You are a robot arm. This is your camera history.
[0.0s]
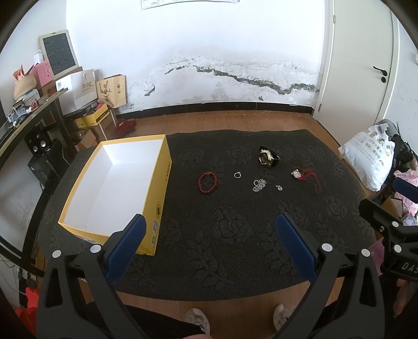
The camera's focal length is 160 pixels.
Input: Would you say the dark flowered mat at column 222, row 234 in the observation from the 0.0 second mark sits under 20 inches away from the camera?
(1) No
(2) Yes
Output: 2
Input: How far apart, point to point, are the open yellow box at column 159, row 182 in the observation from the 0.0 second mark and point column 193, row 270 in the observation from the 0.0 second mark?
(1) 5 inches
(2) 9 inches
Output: 2
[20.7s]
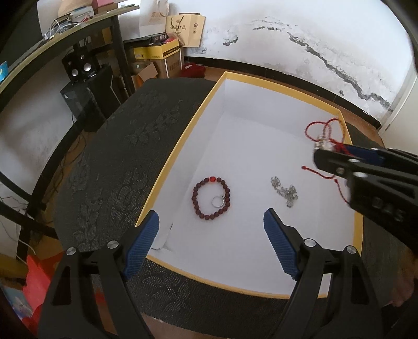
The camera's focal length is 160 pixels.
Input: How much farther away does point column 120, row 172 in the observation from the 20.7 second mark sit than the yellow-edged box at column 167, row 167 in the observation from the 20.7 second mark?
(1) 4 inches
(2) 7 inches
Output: 1
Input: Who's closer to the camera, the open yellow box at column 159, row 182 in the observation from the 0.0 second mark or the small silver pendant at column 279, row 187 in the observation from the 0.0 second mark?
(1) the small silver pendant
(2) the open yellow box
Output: 2
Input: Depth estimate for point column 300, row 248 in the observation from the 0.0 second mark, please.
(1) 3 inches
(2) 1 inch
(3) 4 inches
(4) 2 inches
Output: 1
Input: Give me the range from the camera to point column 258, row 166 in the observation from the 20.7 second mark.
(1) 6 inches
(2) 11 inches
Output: 2
